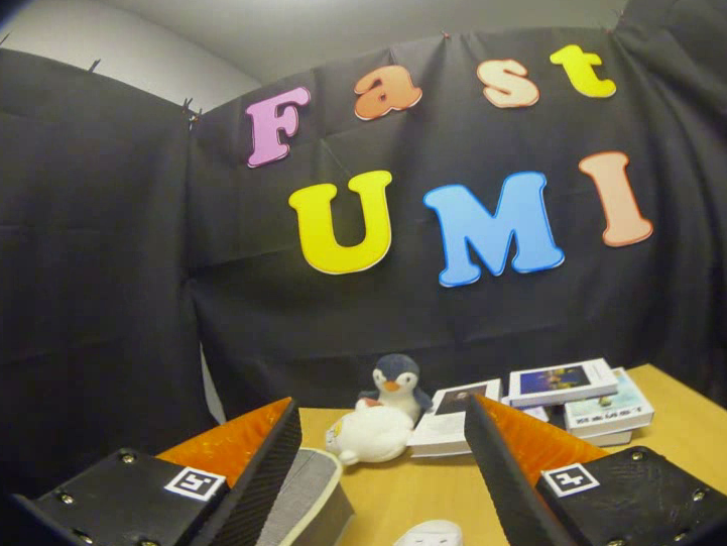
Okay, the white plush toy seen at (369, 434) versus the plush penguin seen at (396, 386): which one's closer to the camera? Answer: the white plush toy
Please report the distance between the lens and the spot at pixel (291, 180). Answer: about 41.7 in
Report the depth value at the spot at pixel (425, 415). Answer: about 25.5 in
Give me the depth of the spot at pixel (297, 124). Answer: about 41.6 in
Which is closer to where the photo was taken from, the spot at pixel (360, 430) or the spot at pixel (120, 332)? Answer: the spot at pixel (360, 430)
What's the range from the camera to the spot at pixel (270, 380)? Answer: about 43.0 in
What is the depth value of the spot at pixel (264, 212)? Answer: about 43.0 in
